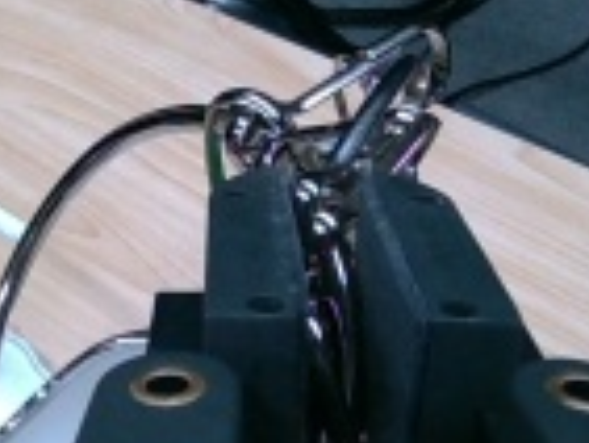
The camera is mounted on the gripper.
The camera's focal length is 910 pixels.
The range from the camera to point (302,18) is 146 cm.
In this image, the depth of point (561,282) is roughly 39 cm.
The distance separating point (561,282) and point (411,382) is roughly 33 cm.
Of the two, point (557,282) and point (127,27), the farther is point (127,27).
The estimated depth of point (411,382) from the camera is 8 cm.
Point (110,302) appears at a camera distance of 39 cm.
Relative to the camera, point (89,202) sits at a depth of 43 cm.
